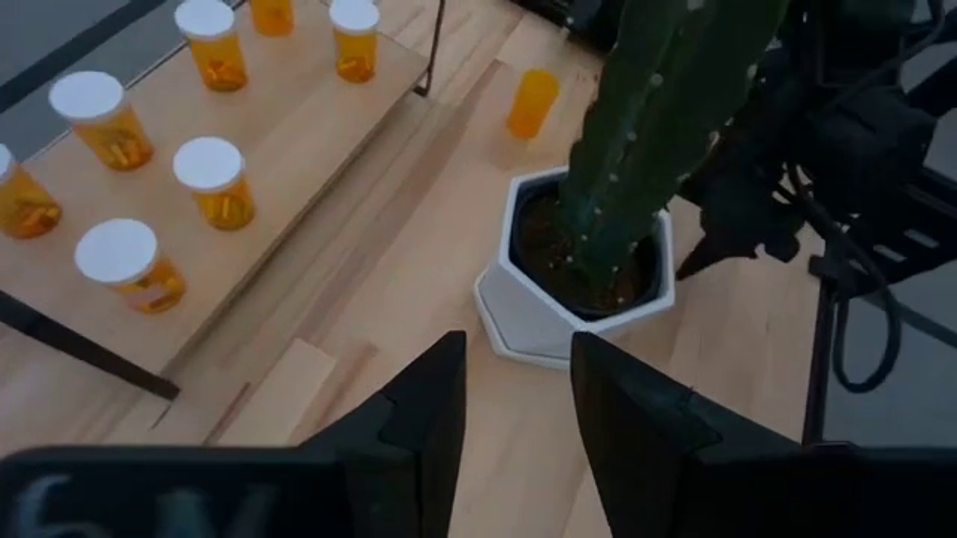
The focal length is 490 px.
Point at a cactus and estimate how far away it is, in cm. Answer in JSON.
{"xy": [693, 42], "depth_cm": 19.3}
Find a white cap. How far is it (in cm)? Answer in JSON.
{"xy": [117, 248], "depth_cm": 30.3}
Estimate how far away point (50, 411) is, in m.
0.350
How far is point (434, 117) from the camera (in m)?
0.549
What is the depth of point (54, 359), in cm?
36.4
